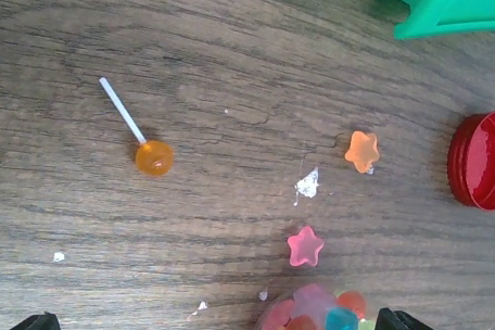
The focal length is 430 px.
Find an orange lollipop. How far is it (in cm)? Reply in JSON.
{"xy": [154, 154], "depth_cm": 17.0}
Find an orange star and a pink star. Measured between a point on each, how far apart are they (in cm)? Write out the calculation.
Orange star: pixel (362, 152), depth ≈ 22.9 cm
Pink star: pixel (304, 244), depth ≈ 21.6 cm
Gap across the image ≈ 5.9 cm
Depth gap = 22.9 − 21.6 = 1.3 cm
Total distance = √(gap across the image² + depth gap²) = √(5.9² + 1.3²) = 6.0 cm
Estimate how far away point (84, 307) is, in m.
0.167
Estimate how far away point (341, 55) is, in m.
0.217
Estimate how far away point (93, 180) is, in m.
0.164
